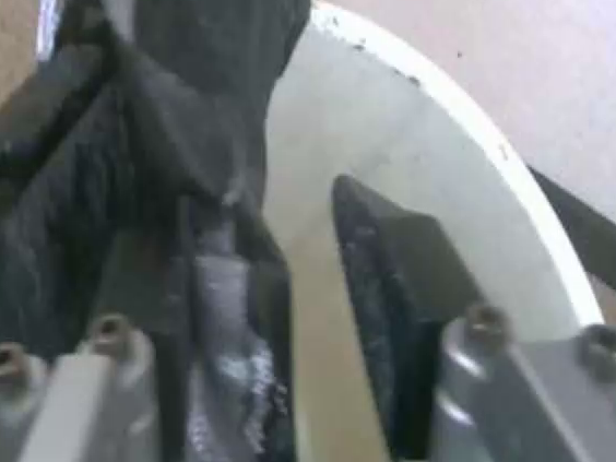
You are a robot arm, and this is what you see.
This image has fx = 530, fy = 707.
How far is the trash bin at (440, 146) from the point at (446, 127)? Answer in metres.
0.008 metres

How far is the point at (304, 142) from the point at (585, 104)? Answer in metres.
0.322 metres

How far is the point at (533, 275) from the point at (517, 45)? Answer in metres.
0.271 metres

